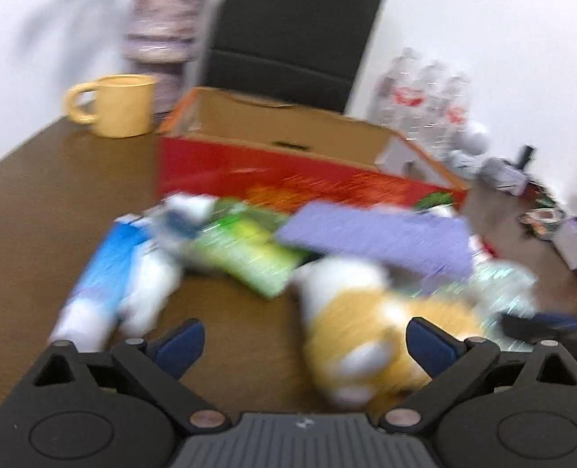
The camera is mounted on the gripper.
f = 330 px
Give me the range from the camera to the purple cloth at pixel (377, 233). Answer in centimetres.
about 23.5 cm

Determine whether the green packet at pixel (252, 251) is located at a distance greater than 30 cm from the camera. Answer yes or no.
no

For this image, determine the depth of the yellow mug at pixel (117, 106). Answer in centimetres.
about 38.3 cm

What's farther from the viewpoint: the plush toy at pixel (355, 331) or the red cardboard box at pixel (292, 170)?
the red cardboard box

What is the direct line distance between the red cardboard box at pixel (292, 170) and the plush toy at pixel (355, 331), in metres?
about 0.173 m

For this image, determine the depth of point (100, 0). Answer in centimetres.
about 46.7 cm

